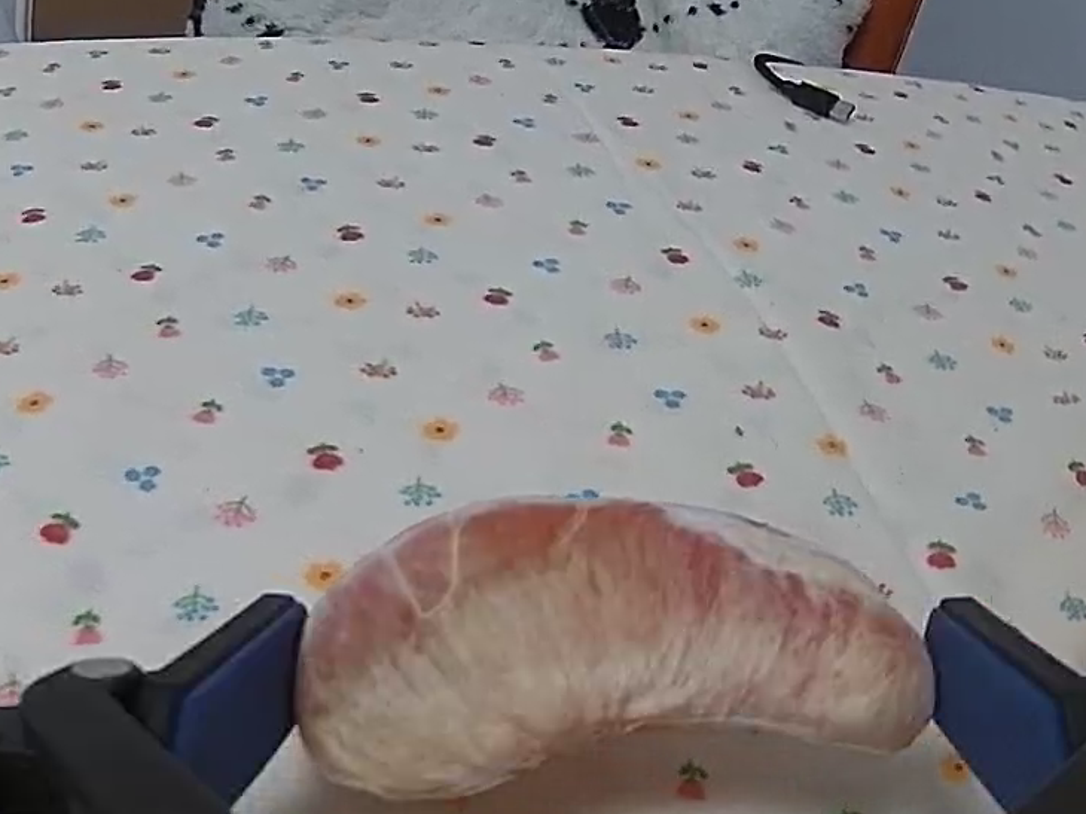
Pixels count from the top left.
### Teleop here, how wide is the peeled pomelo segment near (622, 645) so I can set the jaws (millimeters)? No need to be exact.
32

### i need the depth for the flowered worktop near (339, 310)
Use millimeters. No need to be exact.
263

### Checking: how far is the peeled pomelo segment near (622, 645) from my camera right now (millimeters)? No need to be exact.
139

